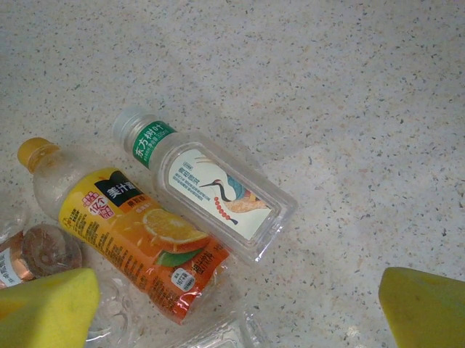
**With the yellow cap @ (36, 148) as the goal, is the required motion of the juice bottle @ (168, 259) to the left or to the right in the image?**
left

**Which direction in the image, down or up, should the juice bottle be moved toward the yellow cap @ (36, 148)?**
up

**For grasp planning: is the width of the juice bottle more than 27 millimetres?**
yes

